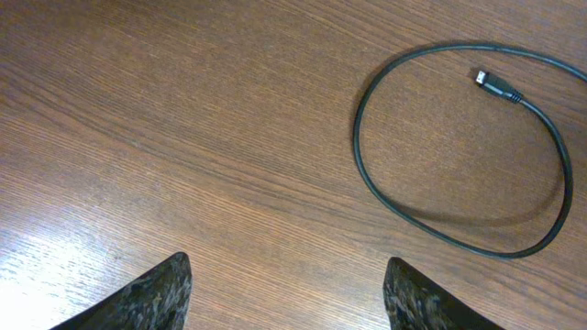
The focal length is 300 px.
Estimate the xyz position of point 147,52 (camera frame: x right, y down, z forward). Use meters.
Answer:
(-0.132, -0.102, 0.268)

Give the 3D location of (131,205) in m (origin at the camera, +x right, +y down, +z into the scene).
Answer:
(-0.145, 0.036, 0.265)

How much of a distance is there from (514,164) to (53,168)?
0.421 meters

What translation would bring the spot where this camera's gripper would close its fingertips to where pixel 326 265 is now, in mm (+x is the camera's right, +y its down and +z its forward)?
(31, 57, 173)

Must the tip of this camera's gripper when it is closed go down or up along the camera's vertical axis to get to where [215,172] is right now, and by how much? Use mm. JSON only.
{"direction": "up", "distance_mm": 27}

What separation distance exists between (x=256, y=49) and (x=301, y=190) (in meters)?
0.135

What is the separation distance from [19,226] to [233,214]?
0.190m

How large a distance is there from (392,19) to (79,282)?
1.219 ft

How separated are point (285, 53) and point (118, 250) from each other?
0.233 metres

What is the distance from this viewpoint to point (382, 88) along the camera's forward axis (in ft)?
0.894

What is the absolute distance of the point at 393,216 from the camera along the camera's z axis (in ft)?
0.889

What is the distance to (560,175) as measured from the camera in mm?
275

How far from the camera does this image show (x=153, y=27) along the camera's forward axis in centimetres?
26.8

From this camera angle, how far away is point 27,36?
0.266m

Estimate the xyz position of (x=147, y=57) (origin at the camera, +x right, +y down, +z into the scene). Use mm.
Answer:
(-132, -98, 268)

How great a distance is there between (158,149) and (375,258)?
220 mm

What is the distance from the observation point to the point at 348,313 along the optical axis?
269 millimetres

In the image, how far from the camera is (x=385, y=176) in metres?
0.271

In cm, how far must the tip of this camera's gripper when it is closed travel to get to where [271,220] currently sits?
17.4

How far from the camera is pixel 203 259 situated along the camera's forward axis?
0.266 meters

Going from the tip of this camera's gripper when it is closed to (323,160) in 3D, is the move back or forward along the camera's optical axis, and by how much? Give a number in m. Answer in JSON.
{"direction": "forward", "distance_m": 0.175}

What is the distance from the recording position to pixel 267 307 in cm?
26.7
